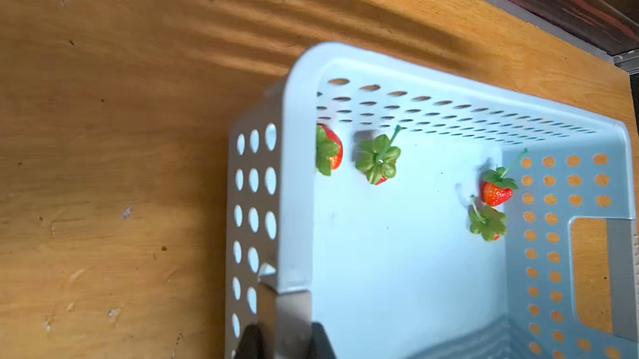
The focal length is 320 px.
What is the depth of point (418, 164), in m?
0.247
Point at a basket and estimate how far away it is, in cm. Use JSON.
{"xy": [466, 348], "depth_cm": 26.2}
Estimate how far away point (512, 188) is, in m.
0.281
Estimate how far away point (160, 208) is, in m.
0.160
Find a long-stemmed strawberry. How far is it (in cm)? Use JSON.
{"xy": [375, 164], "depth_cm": 21.3}
